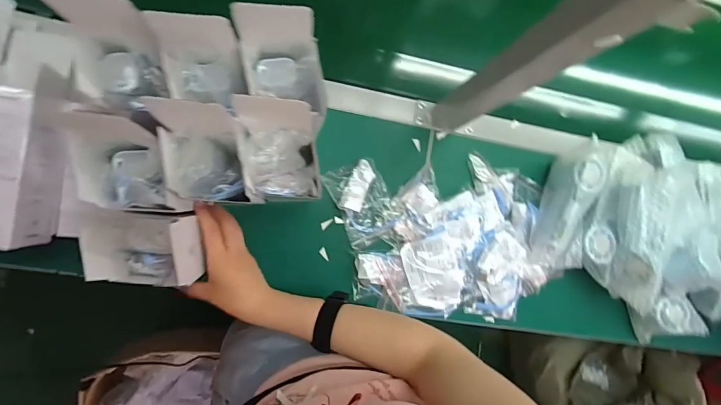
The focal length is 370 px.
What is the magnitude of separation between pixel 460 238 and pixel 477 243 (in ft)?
0.09

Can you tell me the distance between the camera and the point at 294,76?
397 mm

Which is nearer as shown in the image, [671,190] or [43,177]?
[43,177]

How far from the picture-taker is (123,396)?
0.84m

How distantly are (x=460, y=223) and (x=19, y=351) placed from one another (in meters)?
1.36

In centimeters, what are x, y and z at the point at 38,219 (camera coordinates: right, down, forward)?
(-35.7, 1.9, 41.4)

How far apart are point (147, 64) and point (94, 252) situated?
0.619ft

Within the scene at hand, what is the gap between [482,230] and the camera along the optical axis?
0.58 m

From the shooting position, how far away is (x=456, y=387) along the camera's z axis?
32.3 centimetres

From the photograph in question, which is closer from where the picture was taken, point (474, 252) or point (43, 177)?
point (43, 177)

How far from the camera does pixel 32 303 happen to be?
1133 mm

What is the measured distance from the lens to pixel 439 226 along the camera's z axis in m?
0.56

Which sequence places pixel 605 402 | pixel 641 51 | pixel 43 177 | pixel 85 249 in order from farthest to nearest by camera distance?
pixel 641 51, pixel 605 402, pixel 43 177, pixel 85 249

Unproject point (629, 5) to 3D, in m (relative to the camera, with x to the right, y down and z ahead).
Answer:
(0.183, -0.134, 0.251)

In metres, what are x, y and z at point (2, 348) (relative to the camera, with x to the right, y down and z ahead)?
(-1.057, 0.432, 1.105)

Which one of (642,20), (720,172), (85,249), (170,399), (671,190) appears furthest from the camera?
(170,399)

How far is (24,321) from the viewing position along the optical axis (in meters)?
1.12

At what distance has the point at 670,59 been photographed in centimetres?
109.6

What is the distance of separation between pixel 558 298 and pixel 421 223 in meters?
0.40

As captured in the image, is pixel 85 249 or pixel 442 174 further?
pixel 442 174

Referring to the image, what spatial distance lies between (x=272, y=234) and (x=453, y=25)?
63.8 cm

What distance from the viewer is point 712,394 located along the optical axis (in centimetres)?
108.1

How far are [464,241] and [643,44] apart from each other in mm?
1124
